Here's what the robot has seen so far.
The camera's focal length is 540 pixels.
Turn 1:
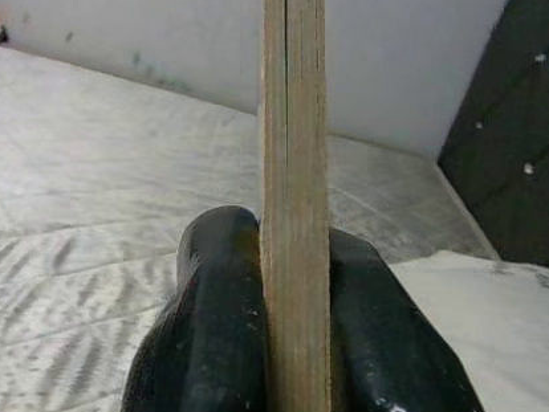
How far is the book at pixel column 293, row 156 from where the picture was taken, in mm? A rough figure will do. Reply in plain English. Around 69 mm.
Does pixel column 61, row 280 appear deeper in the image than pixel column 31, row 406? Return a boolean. true
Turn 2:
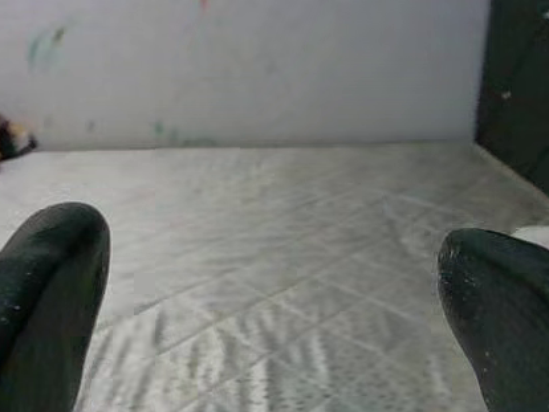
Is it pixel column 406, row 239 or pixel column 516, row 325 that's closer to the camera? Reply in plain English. It looks like pixel column 516, row 325 is nearer.
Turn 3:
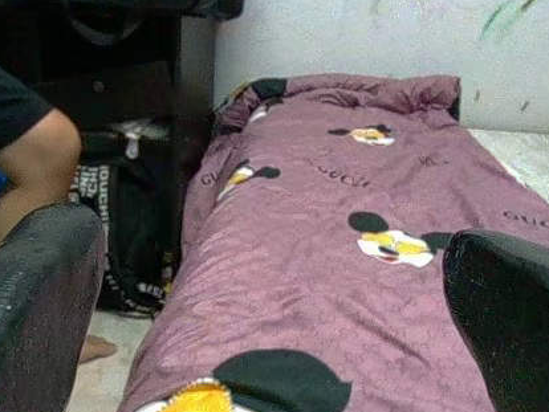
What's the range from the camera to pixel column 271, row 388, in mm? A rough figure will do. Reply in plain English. Its depth is about 403 mm.
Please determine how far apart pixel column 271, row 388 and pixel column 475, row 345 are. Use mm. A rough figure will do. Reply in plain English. Around 330 mm.
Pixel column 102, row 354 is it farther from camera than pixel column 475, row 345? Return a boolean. true
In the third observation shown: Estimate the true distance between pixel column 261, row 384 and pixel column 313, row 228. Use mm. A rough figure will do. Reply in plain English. Roughly 309 mm.
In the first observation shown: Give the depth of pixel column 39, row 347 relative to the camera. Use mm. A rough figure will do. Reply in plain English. Roughly 549 mm.
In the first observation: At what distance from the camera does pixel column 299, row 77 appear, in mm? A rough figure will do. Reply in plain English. The camera is 72 mm from pixel column 299, row 77.
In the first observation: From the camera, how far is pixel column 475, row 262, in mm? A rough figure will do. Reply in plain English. It's about 728 mm away.
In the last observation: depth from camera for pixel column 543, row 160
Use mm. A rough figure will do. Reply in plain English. That's 1158 mm.
